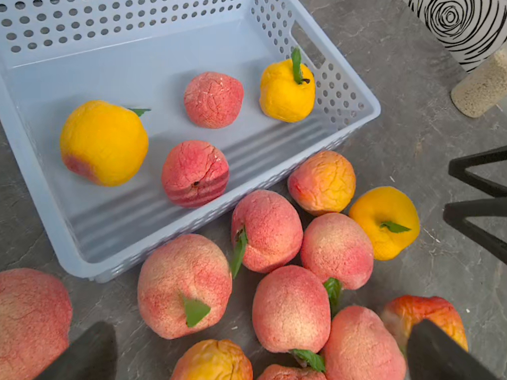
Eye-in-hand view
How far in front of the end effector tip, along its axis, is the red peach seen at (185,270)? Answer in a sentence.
Measured along the approach axis, the fingertips are short of the red peach seen at (185,270) by 12.0 cm.
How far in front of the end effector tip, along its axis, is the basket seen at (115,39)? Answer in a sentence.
Measured along the approach axis, the fingertips are short of the basket by 34.7 cm.
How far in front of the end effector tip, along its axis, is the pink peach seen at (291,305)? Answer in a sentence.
Measured along the approach axis, the fingertips are short of the pink peach seen at (291,305) by 11.7 cm.
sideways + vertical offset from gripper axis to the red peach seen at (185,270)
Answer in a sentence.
The in-plane displacement from the gripper axis to the red peach seen at (185,270) amounts to 5.6 cm left and 10.2 cm down.
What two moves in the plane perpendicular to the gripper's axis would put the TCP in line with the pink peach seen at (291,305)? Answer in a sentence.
Aligning the claw with the pink peach seen at (291,305) in the end effector's frame takes 2.4 cm right and 13.3 cm down.
